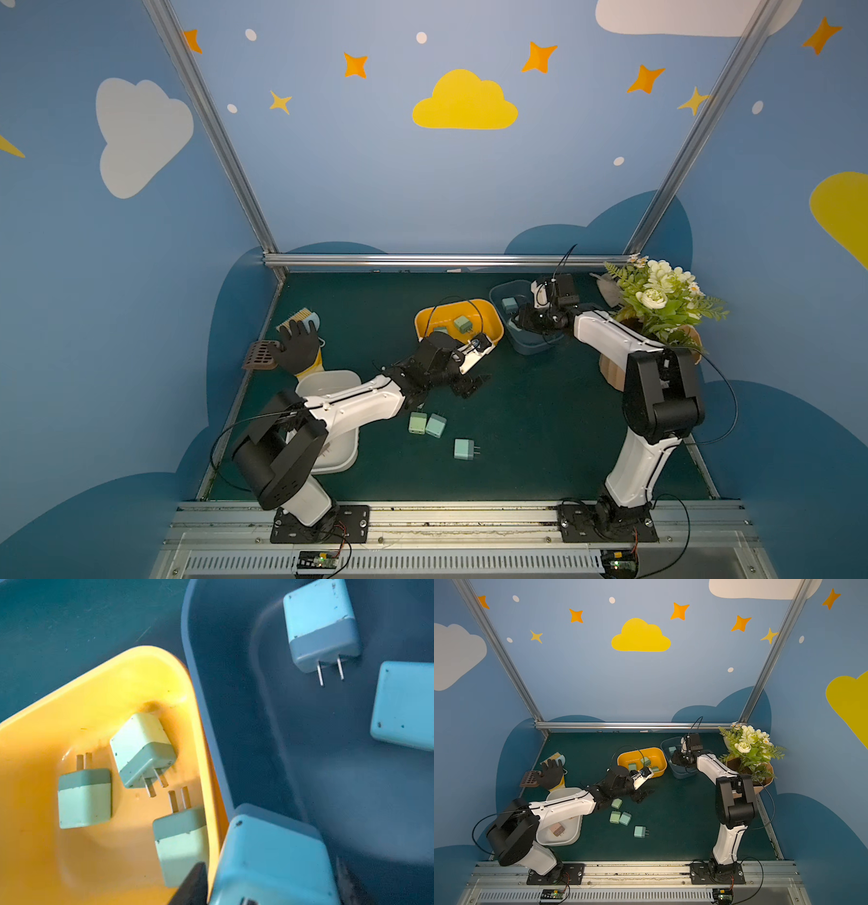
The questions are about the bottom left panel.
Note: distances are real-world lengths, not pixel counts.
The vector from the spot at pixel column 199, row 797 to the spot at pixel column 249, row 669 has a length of 10.1 centimetres.
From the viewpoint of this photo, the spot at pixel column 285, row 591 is 18.9 centimetres away.
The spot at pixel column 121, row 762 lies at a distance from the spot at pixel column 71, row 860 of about 13.0 centimetres.
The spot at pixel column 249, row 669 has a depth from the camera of 19.9 centimetres.
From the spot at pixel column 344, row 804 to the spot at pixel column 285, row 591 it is 14.5 centimetres.
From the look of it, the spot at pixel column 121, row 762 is 23.7 centimetres from the camera.
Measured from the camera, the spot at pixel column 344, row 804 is 16.0 centimetres away.
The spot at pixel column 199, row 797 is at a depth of 22.1 centimetres.
